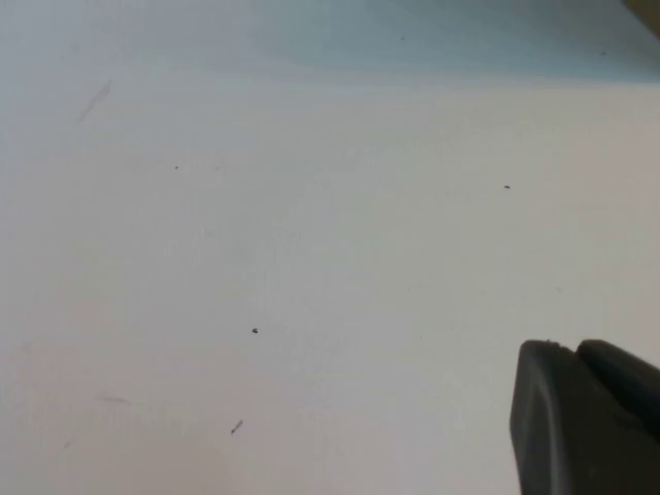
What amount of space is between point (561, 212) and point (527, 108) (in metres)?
0.09

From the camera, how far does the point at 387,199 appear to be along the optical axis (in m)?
0.31

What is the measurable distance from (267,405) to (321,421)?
2.4 cm

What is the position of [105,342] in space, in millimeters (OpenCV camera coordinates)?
(-99, 40, 286)

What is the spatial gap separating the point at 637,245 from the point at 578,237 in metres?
0.02

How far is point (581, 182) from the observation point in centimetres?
31.0

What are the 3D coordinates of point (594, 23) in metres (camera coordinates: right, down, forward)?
(0.183, -0.157, 0.425)

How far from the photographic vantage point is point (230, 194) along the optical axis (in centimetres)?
32.8

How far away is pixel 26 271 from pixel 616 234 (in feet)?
0.92

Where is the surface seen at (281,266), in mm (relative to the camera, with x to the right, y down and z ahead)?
(-20, 6, 298)

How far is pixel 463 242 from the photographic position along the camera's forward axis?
289 mm

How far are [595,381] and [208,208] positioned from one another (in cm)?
25.1

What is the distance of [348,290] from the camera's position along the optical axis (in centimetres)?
28.6

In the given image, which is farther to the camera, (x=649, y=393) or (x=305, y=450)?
(x=305, y=450)

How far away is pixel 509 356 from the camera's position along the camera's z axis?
0.26 m

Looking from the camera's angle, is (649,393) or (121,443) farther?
(121,443)

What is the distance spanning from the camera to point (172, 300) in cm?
29.4

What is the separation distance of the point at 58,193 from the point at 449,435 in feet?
0.78

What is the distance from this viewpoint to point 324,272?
0.962 feet

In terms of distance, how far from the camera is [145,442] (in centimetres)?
26.0

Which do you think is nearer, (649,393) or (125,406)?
(649,393)
